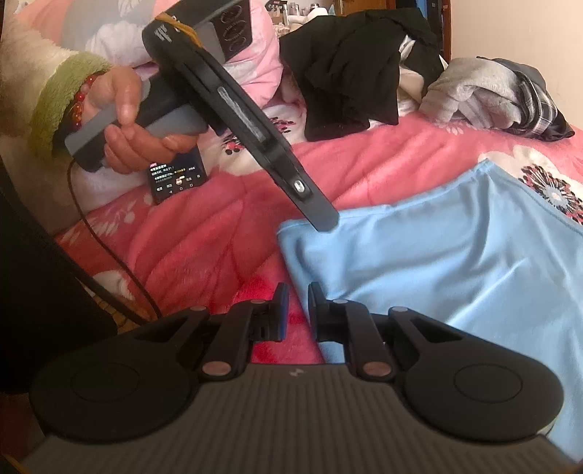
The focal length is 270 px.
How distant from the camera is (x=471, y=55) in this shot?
130.6 centimetres

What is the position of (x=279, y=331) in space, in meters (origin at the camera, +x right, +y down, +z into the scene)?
(-0.006, 0.039, 0.097)

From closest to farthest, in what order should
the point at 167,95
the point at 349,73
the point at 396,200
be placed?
the point at 167,95 → the point at 396,200 → the point at 349,73

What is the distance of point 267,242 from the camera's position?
224 millimetres

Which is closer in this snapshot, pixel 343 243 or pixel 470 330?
pixel 470 330

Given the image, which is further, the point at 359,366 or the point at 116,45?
the point at 116,45

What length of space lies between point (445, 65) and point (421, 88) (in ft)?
0.400

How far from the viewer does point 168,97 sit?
155 millimetres

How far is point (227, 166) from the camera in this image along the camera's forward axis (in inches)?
13.21

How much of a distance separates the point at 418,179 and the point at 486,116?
10.43 inches

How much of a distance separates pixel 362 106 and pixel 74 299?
41.4 centimetres

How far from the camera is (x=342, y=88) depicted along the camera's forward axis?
1.239 ft

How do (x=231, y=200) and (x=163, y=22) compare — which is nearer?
(x=163, y=22)

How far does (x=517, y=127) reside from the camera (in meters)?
0.327

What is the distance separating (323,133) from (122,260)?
0.297 metres

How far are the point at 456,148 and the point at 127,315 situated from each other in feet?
1.377

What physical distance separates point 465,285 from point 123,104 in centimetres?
26.9

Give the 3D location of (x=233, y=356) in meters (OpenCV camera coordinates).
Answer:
(-0.016, 0.032, 0.061)

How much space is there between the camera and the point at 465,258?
179 mm

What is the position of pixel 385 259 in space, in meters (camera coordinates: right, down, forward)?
(0.065, 0.024, 0.190)

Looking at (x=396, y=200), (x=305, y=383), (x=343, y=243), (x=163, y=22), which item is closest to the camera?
(x=305, y=383)

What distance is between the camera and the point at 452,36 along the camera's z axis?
4.526ft

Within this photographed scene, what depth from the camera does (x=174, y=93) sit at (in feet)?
0.505
